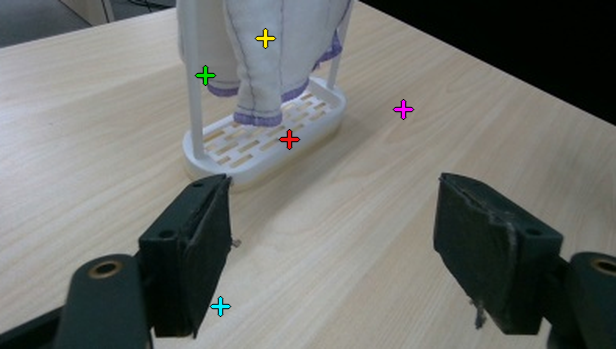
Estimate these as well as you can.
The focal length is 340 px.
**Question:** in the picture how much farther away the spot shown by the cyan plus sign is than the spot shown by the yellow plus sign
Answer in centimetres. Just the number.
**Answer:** 3.4

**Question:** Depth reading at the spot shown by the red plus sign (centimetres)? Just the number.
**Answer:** 27.9

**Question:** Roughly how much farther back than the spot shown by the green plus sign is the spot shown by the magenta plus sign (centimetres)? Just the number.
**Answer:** 15.5

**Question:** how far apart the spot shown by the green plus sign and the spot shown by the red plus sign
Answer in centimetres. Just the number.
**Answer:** 8.5

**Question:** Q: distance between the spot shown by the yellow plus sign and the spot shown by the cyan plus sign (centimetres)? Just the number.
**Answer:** 15.7

